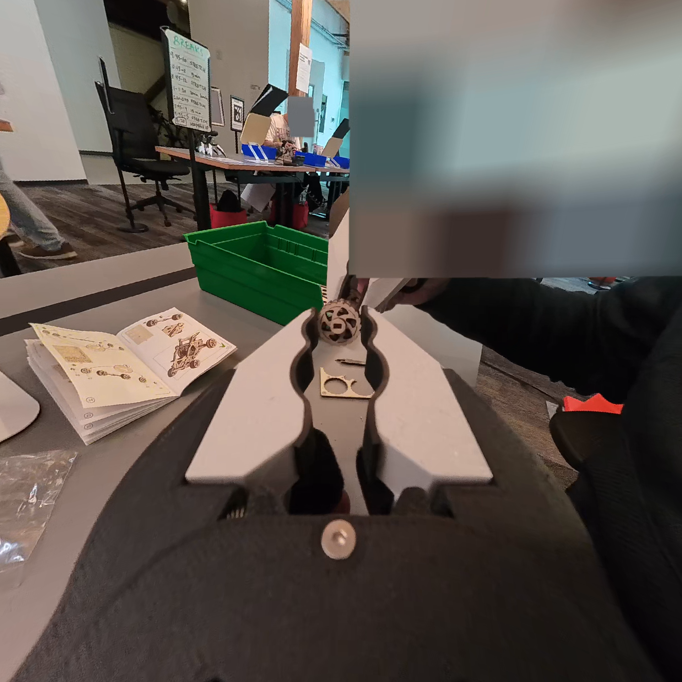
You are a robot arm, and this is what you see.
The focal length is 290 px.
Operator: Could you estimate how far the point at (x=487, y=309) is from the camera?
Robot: 310 mm.
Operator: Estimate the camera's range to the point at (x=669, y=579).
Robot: 148 mm.
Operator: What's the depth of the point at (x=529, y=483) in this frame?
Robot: 61 mm.
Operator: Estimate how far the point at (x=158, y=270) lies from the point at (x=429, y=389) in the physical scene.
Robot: 669 mm.
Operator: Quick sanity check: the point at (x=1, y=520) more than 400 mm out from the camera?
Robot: No.
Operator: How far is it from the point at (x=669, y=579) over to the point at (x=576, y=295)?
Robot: 267 mm.
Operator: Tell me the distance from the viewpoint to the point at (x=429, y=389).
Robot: 86 mm.
